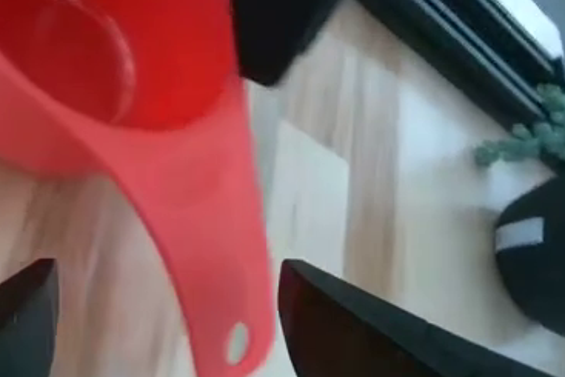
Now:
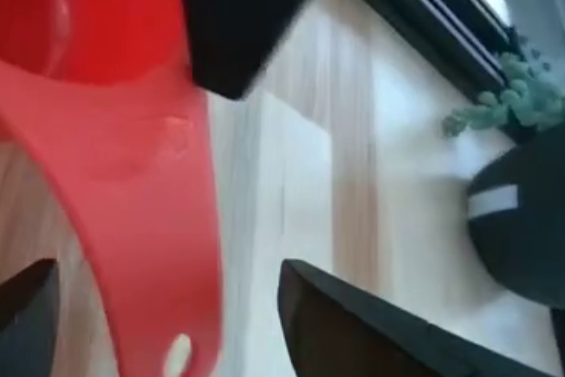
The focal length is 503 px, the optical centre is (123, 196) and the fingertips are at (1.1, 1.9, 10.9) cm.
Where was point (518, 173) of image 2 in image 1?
[543, 206]
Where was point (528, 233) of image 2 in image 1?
[555, 267]
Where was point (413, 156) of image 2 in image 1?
[439, 185]
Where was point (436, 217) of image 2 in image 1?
[462, 248]
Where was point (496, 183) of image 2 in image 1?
[523, 216]
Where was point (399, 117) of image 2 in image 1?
[426, 147]
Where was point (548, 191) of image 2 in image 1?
out of view
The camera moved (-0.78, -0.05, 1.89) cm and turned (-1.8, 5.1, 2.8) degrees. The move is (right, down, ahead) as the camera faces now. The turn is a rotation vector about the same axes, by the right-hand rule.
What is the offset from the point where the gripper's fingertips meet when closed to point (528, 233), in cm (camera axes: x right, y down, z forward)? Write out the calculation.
Same point in image 1: (555, 267)
Lens distortion: small
Corrected for the turn = (555, 267) rotated by (1.8, -5.1, -2.8) degrees = (484, 228)
Disparity in x = 484 - 528 = -44 px
Pixels from centre = 484 - 123 = 361 px
Depth = (focal length * move right - pixels from centre * move ahead) / disparity = (503 * (-0.78) - 361 * 1.89) / (-44) = (-392.34 - 682.29) / (-44) = -1074.63 / (-44) = 24.4 cm
Right of the camera ~ 20.0 cm
Down from the camera ~ 1.8 cm
From the fingertips = (right, down, depth) - fingertips = (20.0, 1.8, 24.4) - (1.1, 1.9, 10.9) = (18.9, -0.1, 13.5) cm
Between the fingers? no
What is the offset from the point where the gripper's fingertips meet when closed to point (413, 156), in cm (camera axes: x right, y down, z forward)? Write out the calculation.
Same point in image 1: (439, 185)
Lens distortion: small
Corrected for the turn = (439, 185) rotated by (1.8, -5.1, -2.8) degrees = (379, 156)
Disparity in x = 379 - 413 = -34 px
Pixels from centre = 379 - 123 = 256 px
Depth = (focal length * move right - pixels from centre * move ahead) / disparity = (503 * (-0.78) - 256 * 1.89) / (-34) = (-392.34 - 483.84) / (-34) = -876.18 / (-34) = 25.8 cm
Right of the camera = (x - centre x) * depth / focal length = (413 - 123) * 25.8 / 503 = 14.9 cm
Down from the camera = (y - centre y) * depth / focal length = (156 - 196) * 25.8 / 503 = -2.1 cm
From the fingertips = (right, down, depth) - fingertips = (14.9, -2.1, 25.8) - (1.1, 1.9, 10.9) = (13.8, -4.0, 14.9) cm
Between the fingers? no
